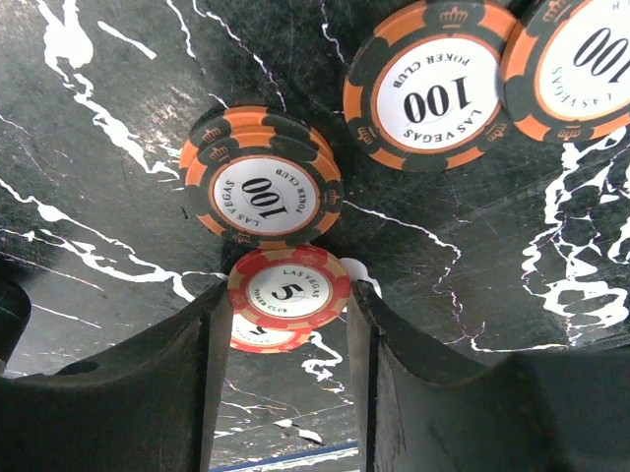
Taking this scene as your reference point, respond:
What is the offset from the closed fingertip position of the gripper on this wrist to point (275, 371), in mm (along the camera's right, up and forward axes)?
(-10, -45, 53)

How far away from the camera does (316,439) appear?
29.3cm

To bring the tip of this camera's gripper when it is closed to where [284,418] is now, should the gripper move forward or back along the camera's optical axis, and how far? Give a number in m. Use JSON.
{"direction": "forward", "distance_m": 0.106}

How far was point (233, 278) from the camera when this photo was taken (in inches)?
5.30

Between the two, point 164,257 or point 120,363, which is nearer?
point 120,363

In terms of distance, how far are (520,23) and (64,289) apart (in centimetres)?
15.9

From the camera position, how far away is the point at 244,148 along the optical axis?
0.318ft

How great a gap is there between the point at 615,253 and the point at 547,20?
0.090m

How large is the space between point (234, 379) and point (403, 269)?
0.375 feet

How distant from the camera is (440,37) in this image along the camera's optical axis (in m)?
0.081

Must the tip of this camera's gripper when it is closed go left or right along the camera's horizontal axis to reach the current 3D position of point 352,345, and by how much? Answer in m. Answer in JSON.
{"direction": "right", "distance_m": 0.021}

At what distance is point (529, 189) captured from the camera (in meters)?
0.114

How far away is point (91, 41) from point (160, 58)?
0.045ft

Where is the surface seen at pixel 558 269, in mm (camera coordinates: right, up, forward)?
(80, -11, 140)

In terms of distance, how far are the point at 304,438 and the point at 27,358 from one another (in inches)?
7.02

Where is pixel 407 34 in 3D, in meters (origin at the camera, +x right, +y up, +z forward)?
(0.017, 0.038, 0.081)

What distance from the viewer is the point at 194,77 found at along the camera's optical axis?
91mm

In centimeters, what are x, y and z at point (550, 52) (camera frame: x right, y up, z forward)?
(4.4, 3.4, 8.0)

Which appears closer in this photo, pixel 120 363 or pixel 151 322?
pixel 120 363

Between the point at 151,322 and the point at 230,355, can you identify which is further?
the point at 230,355

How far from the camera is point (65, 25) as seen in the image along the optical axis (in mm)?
83

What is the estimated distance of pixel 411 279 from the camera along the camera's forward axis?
0.478 ft

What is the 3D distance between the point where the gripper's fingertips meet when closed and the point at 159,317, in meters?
0.056

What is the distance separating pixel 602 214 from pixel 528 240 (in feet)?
0.067

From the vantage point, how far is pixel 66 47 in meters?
0.086

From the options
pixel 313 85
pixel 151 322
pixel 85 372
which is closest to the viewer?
pixel 85 372

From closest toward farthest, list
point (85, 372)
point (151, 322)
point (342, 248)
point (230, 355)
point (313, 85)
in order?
point (85, 372), point (313, 85), point (342, 248), point (151, 322), point (230, 355)
